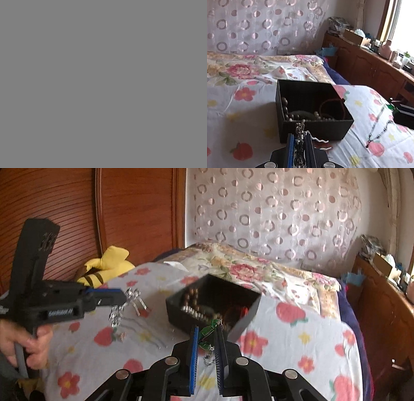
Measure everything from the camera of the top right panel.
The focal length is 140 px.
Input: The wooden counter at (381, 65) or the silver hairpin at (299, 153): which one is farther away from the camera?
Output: the wooden counter
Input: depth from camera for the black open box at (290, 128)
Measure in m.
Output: 0.209m
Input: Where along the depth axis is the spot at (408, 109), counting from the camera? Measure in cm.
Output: 15.7cm
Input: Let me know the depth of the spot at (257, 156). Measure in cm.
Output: 19.1cm
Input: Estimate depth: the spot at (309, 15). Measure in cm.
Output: 199.4cm
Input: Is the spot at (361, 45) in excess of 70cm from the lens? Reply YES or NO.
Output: YES
